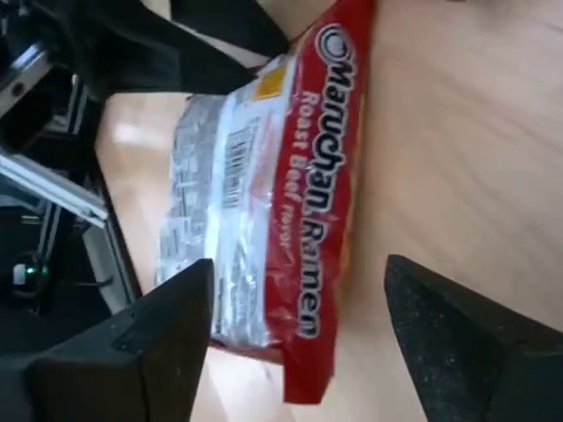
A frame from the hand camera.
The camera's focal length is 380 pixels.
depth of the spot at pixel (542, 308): 10 centimeters.
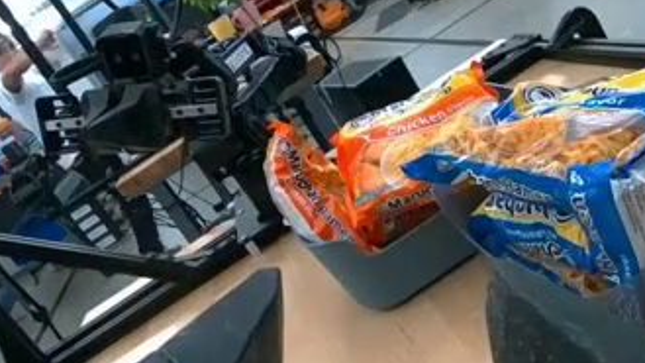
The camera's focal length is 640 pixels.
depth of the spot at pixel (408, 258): 46 centimeters.
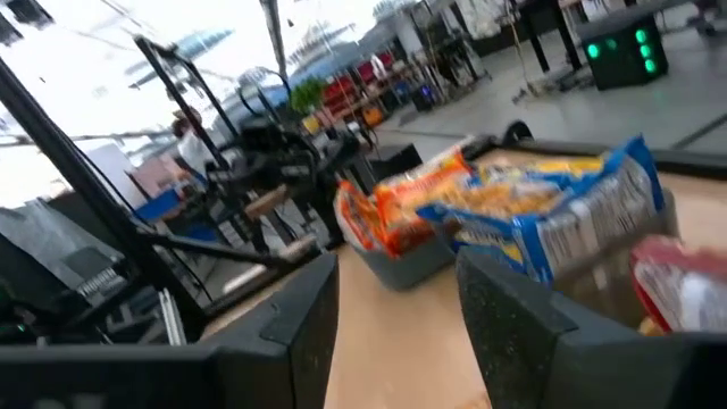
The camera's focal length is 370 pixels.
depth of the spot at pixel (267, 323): 6 centimeters.
